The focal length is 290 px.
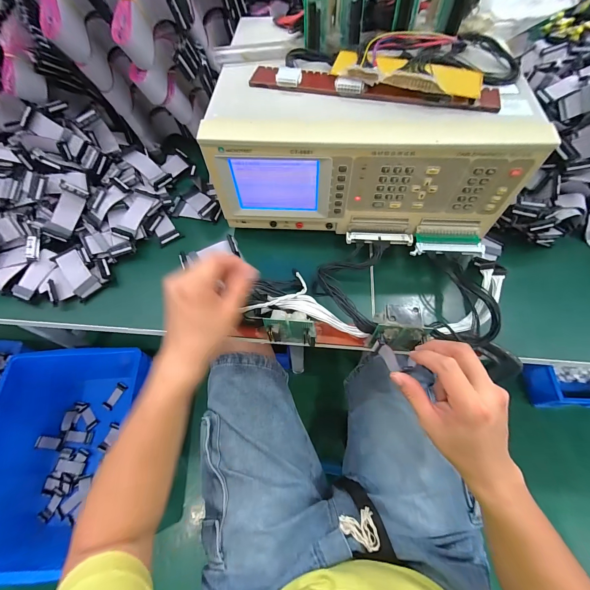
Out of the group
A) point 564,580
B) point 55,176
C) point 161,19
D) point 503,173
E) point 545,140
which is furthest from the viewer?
point 55,176

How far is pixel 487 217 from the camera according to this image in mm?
439

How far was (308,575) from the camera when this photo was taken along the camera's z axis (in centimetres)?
34.6

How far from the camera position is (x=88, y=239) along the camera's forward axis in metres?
0.49

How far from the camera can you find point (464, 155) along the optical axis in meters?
0.36

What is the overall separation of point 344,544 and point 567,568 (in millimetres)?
226

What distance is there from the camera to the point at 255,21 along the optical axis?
491 millimetres

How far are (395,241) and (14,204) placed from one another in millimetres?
622

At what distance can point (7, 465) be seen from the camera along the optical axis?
0.89 meters

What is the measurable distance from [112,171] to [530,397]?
1455 mm

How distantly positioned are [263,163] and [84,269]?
326mm

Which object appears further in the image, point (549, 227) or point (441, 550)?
point (549, 227)

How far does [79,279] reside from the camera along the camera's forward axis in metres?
0.47

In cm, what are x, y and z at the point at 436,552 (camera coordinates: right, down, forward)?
(18.2, 33.0, 37.6)

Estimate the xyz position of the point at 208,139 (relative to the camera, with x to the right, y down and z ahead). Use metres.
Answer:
(-0.107, -0.192, 0.362)

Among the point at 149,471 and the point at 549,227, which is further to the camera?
the point at 549,227

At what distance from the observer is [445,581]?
0.36 meters

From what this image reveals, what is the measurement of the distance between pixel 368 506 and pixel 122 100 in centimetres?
75.6

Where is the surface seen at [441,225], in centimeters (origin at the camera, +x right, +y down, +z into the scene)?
(23.0, -10.9, 45.9)

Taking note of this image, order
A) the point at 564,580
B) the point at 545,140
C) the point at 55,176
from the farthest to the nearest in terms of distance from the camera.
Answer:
1. the point at 55,176
2. the point at 545,140
3. the point at 564,580

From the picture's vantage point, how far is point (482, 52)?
0.41 m

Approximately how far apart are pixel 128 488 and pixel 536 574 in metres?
0.42
